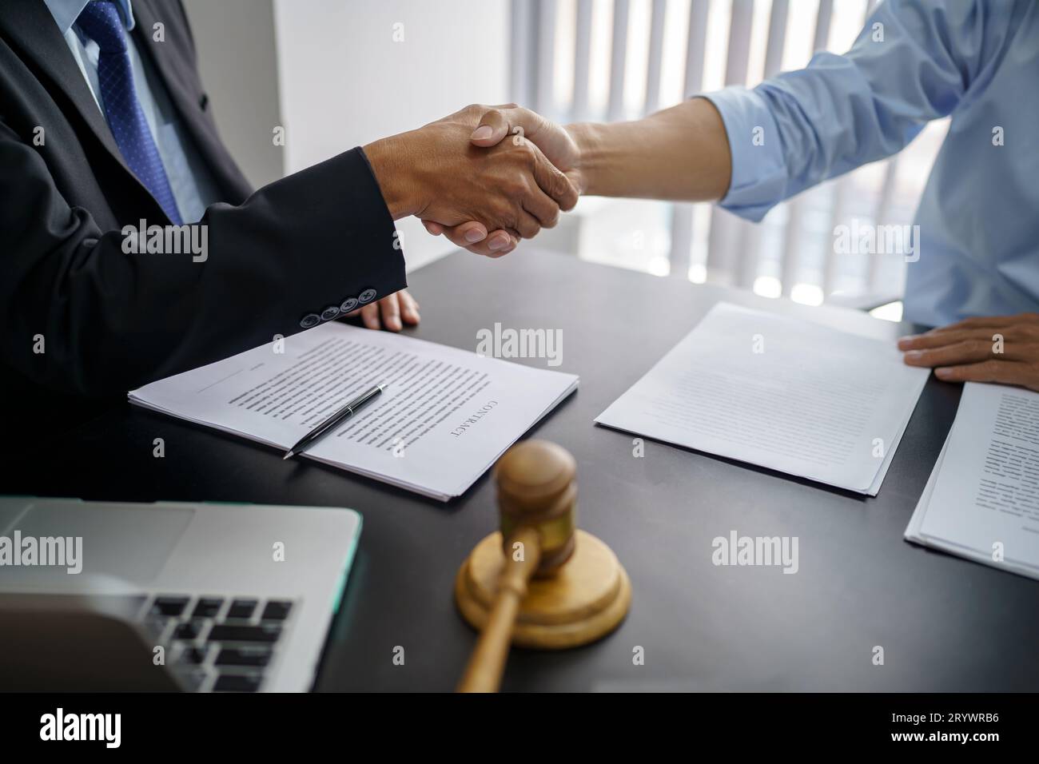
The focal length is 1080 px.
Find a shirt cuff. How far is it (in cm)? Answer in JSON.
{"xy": [750, 153], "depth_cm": 111.6}
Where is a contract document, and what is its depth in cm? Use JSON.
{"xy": [388, 431], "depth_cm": 77.1}
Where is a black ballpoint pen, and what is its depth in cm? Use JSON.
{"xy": [335, 420], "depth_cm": 77.2}
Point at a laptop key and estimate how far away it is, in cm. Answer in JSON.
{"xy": [245, 633], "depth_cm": 57.6}
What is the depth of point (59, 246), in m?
0.73
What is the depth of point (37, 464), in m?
0.73
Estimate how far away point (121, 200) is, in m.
0.91
